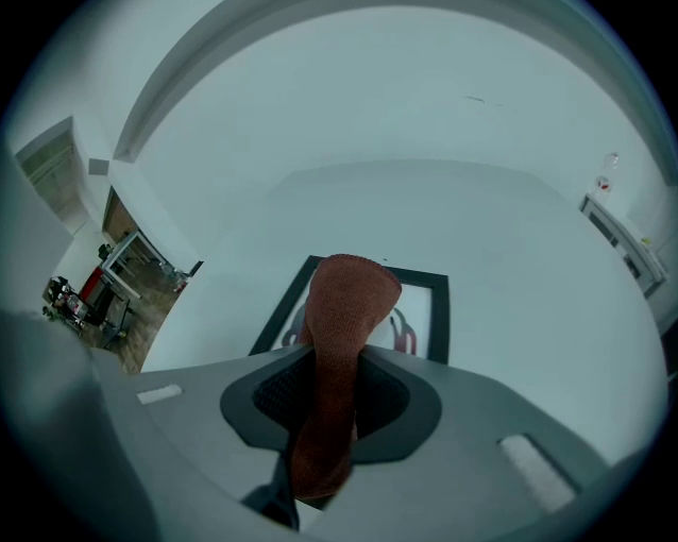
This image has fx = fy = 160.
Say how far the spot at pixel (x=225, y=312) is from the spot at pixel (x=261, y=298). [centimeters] roughly 5.2 cm
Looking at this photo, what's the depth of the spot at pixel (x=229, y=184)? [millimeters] roughly 694 mm
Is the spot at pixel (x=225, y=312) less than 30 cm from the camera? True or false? true
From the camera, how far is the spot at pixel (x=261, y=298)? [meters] roughly 0.172 m
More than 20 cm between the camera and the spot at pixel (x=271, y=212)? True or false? true
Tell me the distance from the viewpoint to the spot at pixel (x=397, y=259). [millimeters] roughly 172 mm
